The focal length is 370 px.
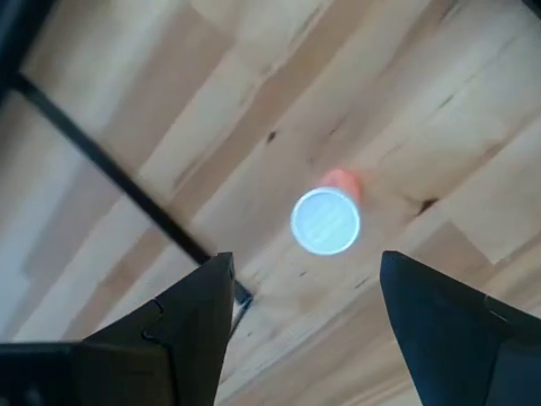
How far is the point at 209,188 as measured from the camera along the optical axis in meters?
0.22

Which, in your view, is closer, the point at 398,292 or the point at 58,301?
the point at 398,292

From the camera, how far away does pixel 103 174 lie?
238 millimetres

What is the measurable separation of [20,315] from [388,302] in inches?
12.05

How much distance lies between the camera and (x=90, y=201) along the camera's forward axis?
0.808 ft

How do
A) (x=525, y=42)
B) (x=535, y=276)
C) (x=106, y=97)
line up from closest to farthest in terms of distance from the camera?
(x=525, y=42) < (x=535, y=276) < (x=106, y=97)

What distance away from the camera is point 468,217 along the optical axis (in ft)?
0.61

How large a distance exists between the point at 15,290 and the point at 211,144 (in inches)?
8.12

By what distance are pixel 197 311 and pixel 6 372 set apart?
3.7cm

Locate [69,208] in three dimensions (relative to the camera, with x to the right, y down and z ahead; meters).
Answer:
(-0.138, 0.003, 0.253)

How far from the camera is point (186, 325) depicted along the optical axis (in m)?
0.07

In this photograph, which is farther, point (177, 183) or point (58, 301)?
point (58, 301)

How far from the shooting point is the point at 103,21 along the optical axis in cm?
21.3

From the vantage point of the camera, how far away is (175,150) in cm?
22.0

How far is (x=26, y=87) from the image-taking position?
0.24 m

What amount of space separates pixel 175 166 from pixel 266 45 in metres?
0.09

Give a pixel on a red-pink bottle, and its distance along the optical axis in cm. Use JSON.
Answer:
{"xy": [327, 220], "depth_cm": 14.4}

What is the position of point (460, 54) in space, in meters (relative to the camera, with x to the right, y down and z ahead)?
(0.089, -0.070, 0.169)
